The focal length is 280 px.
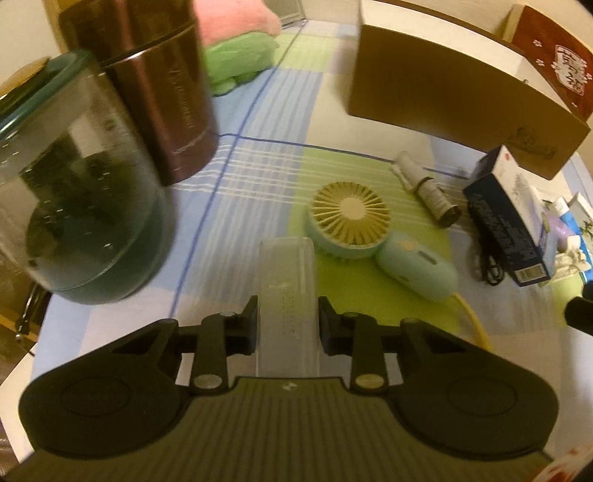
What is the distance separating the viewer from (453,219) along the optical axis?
220mm

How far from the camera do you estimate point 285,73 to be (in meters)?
0.351

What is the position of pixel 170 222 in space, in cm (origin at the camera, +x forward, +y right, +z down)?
(22.6, -10.4, -1.1)

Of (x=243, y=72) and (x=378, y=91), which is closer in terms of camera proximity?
(x=378, y=91)

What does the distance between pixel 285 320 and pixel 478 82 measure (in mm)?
298

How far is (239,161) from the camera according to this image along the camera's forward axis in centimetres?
26.2

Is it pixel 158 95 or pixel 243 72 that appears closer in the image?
pixel 158 95

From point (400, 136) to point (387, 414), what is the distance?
304 millimetres

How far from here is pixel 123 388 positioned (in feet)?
0.166

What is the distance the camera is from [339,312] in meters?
0.191

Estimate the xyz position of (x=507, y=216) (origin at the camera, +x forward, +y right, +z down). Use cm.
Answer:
(17.6, 18.0, -1.6)

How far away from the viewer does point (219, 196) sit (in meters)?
0.240

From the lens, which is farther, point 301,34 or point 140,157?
point 301,34

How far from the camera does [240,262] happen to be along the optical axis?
8.20 inches

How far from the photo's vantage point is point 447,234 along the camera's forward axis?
0.741 ft

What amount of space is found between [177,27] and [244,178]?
149mm

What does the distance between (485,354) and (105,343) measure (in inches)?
9.08
